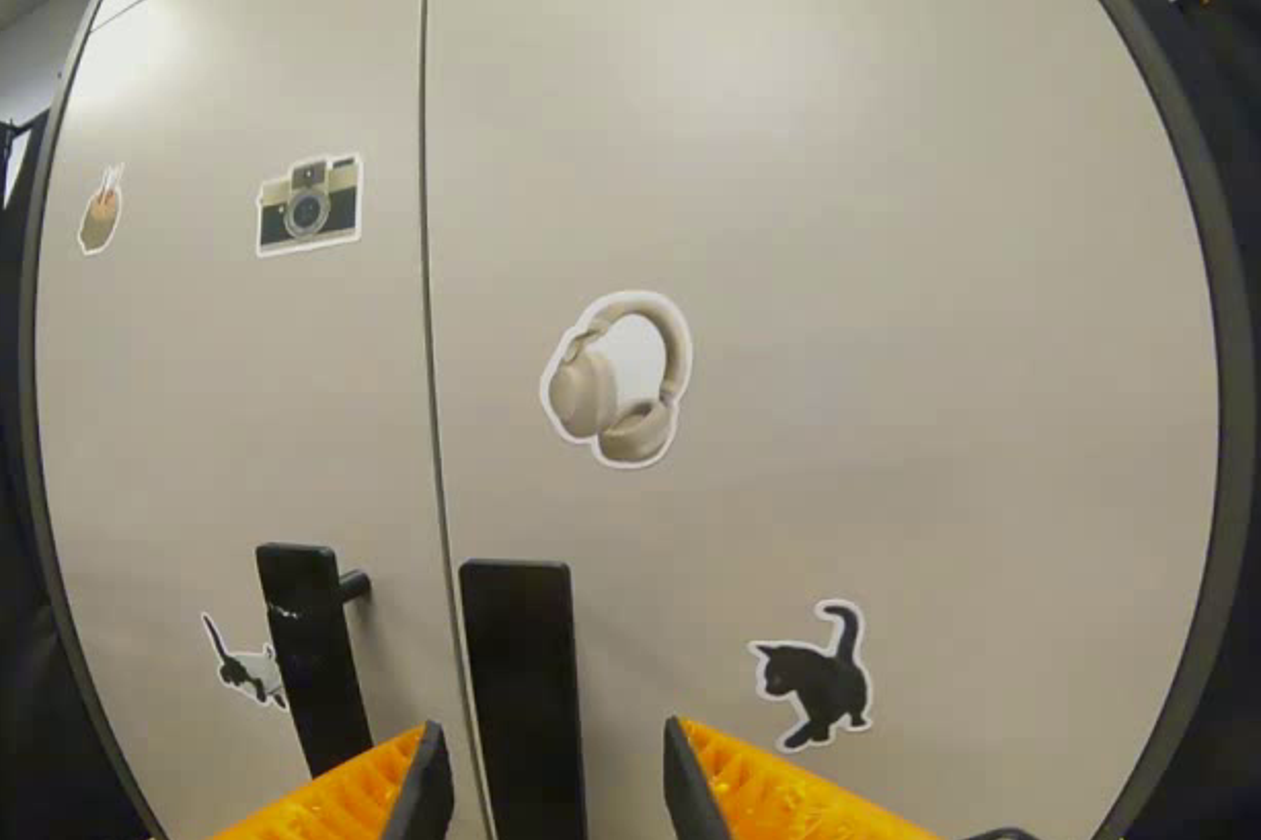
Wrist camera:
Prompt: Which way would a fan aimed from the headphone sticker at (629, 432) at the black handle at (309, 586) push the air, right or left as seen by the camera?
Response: left

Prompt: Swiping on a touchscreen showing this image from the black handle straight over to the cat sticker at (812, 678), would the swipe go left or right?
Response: right

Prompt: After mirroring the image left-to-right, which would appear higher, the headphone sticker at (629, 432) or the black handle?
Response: the headphone sticker

